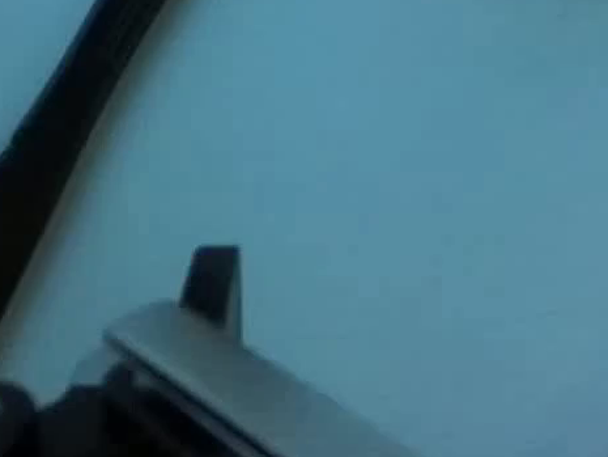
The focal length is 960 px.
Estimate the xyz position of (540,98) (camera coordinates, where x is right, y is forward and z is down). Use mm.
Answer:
(58, 231, -32)

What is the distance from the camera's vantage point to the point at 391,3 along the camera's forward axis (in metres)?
0.210

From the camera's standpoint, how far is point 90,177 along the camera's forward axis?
20.8 cm

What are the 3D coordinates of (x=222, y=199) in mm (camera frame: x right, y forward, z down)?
(-18, 219, -7)

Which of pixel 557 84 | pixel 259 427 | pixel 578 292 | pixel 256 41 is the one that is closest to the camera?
pixel 259 427

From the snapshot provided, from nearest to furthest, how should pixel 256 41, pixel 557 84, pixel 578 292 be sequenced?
1. pixel 256 41
2. pixel 557 84
3. pixel 578 292

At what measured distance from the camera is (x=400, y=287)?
244 millimetres

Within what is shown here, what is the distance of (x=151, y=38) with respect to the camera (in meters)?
0.199

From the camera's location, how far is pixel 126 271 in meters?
0.221

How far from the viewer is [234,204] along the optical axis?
0.725ft

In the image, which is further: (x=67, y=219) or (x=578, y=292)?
(x=578, y=292)

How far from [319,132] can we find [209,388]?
0.119 metres

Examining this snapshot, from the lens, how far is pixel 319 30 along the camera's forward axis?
0.683 feet

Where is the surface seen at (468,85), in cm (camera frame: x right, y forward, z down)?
(3.9, 22.4, -3.4)

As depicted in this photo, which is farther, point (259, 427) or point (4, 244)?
point (4, 244)

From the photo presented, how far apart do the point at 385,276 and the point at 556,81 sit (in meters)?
0.064

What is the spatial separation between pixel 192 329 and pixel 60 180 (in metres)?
0.091

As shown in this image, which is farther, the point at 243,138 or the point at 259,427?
the point at 243,138

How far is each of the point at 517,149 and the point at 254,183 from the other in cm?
6.6

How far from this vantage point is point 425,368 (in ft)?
0.842

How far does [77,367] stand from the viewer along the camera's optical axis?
0.719 feet

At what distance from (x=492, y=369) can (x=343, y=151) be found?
0.263 ft
